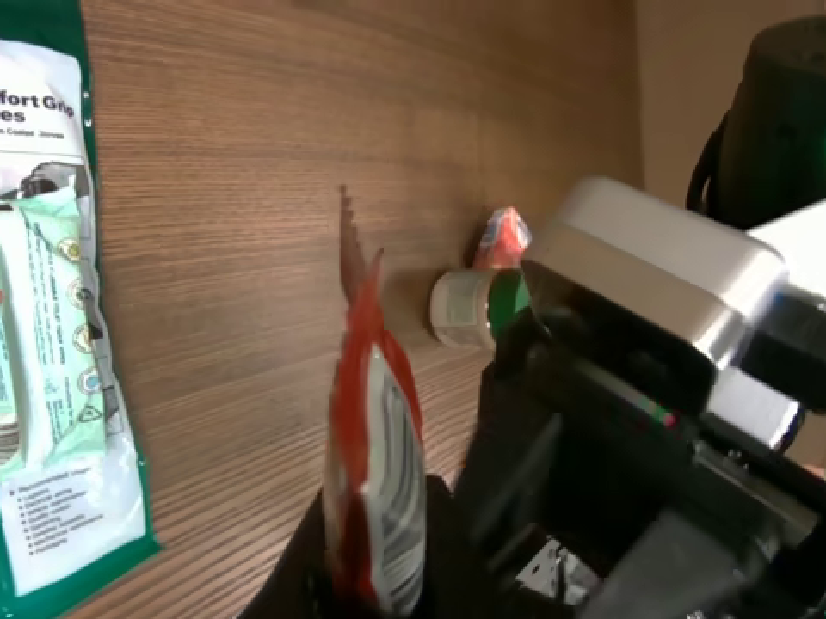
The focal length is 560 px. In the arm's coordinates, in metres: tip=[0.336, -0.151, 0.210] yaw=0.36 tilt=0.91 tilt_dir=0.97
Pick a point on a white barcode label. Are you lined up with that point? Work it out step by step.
White barcode label: pixel (396, 466)
Going straight down, the gripper lands at: (45, 395)
Offset right in the image ≈ -0.015 m (measured parallel to the ground, though from here the point appears right of the landing spot)
Offset up in the image ≈ 0.013 m (measured parallel to the ground, though from here the point appears below the landing spot)
Image right, in the arm's axes = (cos(yaw), sin(yaw)) = (cos(0.36), sin(0.36)) = (0.936, 0.352)
Image up, in the arm's axes = (-sin(yaw), cos(yaw)) = (-0.352, 0.936)
Move = offset right × image right + offset up × image up = -0.015 × (0.936, 0.352) + 0.013 × (-0.352, 0.936) = (-0.019, 0.007) m
Goal = tip + move = (0.336, -0.151) + (-0.019, 0.007) = (0.317, -0.144) m
Length of the move = √((-0.019)² + 0.007²) = 0.02025 m
Lined up (within 0.02 m)? 0.02025 ≥ 0.02, so no
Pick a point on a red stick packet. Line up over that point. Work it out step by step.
Red stick packet: pixel (389, 535)
Going straight down, the gripper lands at: (45, 395)
Offset right in the image ≈ -0.018 m (measured parallel to the ground, though from here the point appears right of the landing spot)
Offset up in the image ≈ 0.006 m (measured parallel to the ground, though from here the point appears below the landing spot)
Image right, in the arm's axes = (cos(yaw), sin(yaw)) = (cos(0.36), sin(0.36)) = (0.936, 0.352)
Image up, in the arm's axes = (-sin(yaw), cos(yaw)) = (-0.352, 0.936)
Move = offset right × image right + offset up × image up = -0.018 × (0.936, 0.352) + 0.006 × (-0.352, 0.936) = (-0.019, -0.001) m
Goal = tip + move = (0.336, -0.151) + (-0.019, -0.001) = (0.317, -0.152) m
Length of the move = √((-0.019)² + (-0.001)²) = 0.019 m
Lined up to begin with (within 0.02 m)? 0.019 < 0.02, so yes
